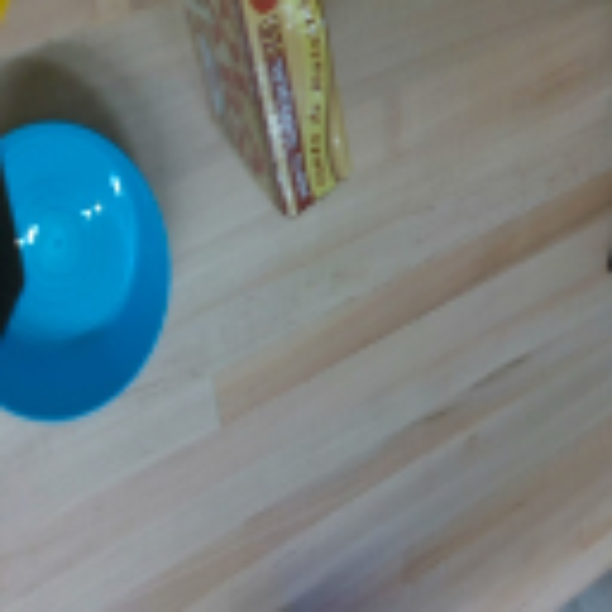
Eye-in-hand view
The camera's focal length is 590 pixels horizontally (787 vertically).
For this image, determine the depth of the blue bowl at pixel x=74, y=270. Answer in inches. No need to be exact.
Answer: 16 in.
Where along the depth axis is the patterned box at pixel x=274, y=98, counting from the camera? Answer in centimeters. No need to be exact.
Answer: 28 cm.
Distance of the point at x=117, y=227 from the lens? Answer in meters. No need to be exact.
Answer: 0.41 m.
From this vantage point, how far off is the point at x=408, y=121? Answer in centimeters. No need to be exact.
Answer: 45 cm.
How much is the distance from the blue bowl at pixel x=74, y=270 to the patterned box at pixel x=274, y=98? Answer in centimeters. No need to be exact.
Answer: 20 cm.
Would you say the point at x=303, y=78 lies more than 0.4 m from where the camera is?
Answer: No.
